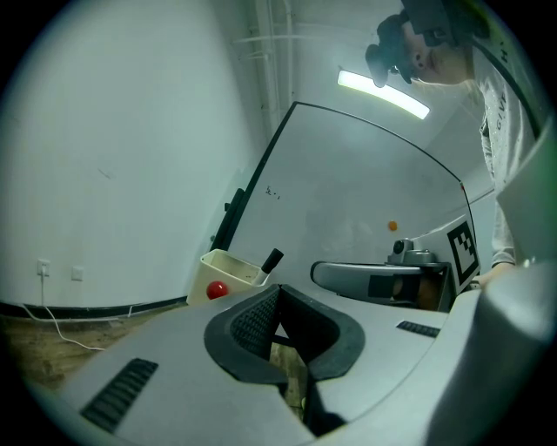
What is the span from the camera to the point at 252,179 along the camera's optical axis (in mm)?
371

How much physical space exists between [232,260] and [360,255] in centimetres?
31.7

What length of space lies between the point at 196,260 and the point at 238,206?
1.83 m

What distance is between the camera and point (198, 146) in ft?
3.96

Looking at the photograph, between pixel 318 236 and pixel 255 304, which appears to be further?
pixel 318 236

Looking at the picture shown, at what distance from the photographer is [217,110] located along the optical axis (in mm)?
1212

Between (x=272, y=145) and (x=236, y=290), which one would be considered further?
(x=272, y=145)

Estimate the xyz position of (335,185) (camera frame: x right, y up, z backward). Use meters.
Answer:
(0.172, 0.110, -0.375)

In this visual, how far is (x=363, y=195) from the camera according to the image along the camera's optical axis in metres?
0.37

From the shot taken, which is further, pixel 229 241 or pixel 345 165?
pixel 345 165

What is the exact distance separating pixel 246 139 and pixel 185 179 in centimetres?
135.5

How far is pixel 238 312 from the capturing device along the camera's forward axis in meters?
0.06

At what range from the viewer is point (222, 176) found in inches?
69.85

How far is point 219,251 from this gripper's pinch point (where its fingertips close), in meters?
0.20

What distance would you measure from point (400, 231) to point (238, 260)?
0.48 metres

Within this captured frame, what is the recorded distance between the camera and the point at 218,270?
0.19 m

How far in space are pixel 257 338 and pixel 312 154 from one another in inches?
18.78

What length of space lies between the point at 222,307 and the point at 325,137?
57.9cm

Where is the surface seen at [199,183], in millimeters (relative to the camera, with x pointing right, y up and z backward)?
(-955, 467, -1413)

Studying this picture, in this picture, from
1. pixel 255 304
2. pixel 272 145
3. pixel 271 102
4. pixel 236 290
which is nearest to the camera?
pixel 255 304

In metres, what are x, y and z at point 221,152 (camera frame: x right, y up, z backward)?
(-0.786, 0.948, -1.596)

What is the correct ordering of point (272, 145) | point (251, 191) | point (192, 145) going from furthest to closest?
point (192, 145) > point (272, 145) > point (251, 191)

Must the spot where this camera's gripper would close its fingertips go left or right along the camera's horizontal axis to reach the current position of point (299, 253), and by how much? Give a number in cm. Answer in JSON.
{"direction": "right", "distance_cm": 4.3}

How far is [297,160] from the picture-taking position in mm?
399

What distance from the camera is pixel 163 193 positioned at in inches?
39.00

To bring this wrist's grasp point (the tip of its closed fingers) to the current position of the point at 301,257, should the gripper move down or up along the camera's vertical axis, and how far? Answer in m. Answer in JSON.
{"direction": "down", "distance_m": 0.032}

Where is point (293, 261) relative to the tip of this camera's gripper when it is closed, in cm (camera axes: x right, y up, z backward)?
(2.7, -4.2, -19.5)
